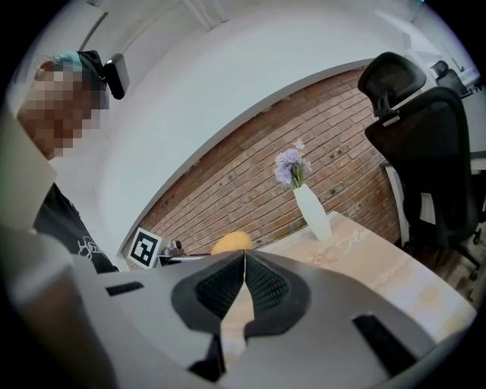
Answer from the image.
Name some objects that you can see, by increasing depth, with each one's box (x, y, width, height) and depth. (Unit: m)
1. orange round object: [211, 231, 41, 24], 0.207 m
2. purple flower bouquet: [275, 138, 36, 51], 0.332 m
3. white vase: [294, 184, 38, 58], 0.337 m

